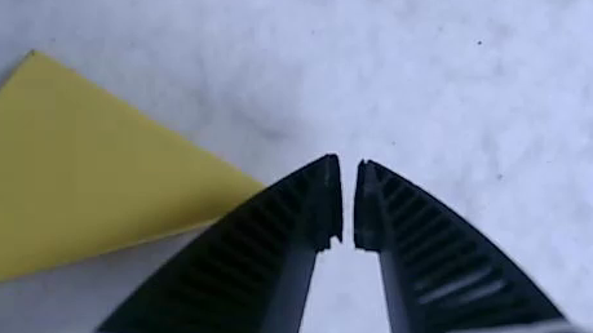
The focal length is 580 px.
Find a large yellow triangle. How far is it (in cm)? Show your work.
Pixel: (70, 168)
Endpoints: (61, 64), (111, 250)
Size in the image = sqrt((111 - 61)^2 + (250 - 64)^2) = 193 px
Real size: about 4.4 cm
Distance = focal length * real size / size in the image = 580 * 4.4 / 193 = 13.2 cm
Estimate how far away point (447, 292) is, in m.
0.09
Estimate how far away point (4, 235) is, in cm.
12.6
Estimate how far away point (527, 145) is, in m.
0.17
